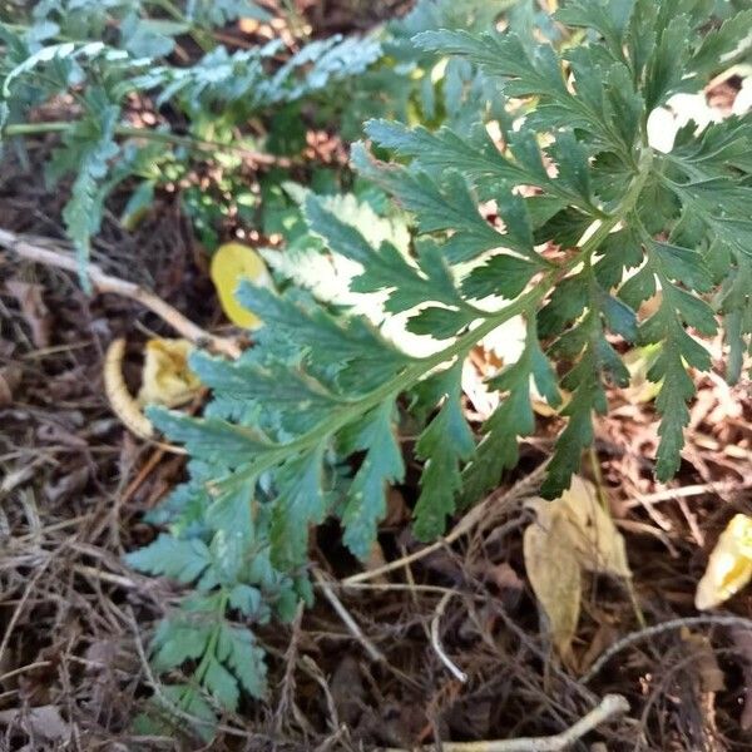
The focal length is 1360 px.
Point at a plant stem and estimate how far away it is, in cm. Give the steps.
Position in the image: (451, 351)
Opposite edges: (214, 486), (651, 163)
Size in the image = sqrt((651 - 214)**2 + (486 - 163)**2) = 543 px
Physical size ~ 20.3 cm
Depth = focal length * physical size / size in the image = 1360 * 20.3 / 543 = 50.8 cm
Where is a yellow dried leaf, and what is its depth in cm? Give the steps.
Position in the image: (554, 575)
Opposite edges: (542, 503), (569, 663)
Size in the image = sqrt((569 - 542)**2 + (663 - 503)**2) = 162 px
Physical size ~ 7.3 cm
Depth = focal length * physical size / size in the image = 1360 * 7.3 / 162 = 61.3 cm
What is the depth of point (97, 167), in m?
0.62
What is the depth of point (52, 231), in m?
0.76
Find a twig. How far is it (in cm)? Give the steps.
Position in the image: (542, 742)
Opposite edges: (381, 750), (627, 710)
Size in the image = sqrt((627 - 381)**2 + (750 - 710)**2) = 249 px
Physical size ~ 10.5 cm
Depth = focal length * physical size / size in the image = 1360 * 10.5 / 249 = 57.3 cm
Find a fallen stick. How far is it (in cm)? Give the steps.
Position in the image: (461, 527)
Opposite edges: (344, 584), (544, 474)
Size in the image = sqrt((544 - 344)**2 + (584 - 474)**2) = 228 px
Physical size ~ 10.6 cm
Depth = focal length * physical size / size in the image = 1360 * 10.6 / 228 = 63.2 cm
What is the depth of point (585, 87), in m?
0.51
